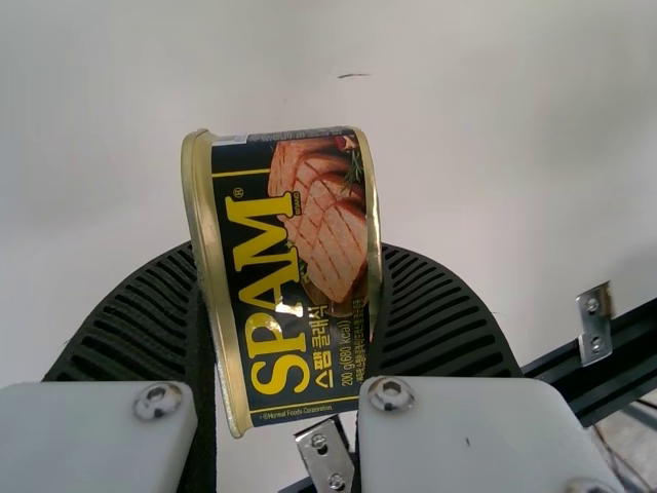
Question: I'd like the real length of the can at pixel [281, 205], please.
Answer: 80 mm

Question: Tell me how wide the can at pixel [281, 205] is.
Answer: 48 mm

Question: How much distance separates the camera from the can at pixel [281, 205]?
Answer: 102 mm

